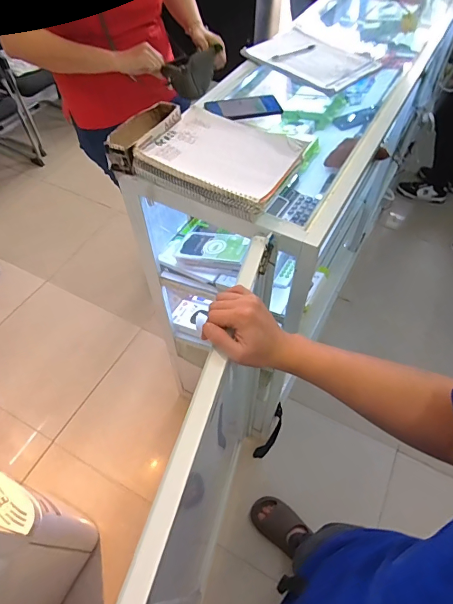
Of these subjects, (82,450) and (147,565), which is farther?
(82,450)

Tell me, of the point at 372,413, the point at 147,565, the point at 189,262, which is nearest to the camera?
the point at 147,565

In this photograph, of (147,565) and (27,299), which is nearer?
(147,565)

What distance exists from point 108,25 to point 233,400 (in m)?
1.189

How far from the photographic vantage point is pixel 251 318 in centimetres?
48.3

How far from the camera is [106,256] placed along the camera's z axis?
2.153 metres

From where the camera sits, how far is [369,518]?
50.04 inches

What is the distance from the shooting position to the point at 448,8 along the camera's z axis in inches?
58.74

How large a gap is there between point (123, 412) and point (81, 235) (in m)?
1.133

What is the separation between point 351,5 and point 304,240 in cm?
151.3

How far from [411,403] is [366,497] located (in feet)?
3.433

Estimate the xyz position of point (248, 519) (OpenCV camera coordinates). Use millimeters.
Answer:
(76, 752, 1311)

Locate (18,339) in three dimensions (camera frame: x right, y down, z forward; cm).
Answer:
(-97.2, 17.4, 177.6)

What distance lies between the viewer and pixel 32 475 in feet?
4.416

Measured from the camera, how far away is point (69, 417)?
1.558 m

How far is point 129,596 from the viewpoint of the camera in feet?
1.142

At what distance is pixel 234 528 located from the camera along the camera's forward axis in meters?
1.297

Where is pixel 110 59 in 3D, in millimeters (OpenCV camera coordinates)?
(-310, -651, 1018)

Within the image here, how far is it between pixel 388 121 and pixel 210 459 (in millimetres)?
1102

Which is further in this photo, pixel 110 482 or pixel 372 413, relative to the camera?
pixel 110 482

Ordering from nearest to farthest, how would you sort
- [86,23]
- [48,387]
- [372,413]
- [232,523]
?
1. [372,413]
2. [86,23]
3. [232,523]
4. [48,387]

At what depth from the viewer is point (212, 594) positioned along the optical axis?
1.193 metres

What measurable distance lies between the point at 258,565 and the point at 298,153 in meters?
1.263
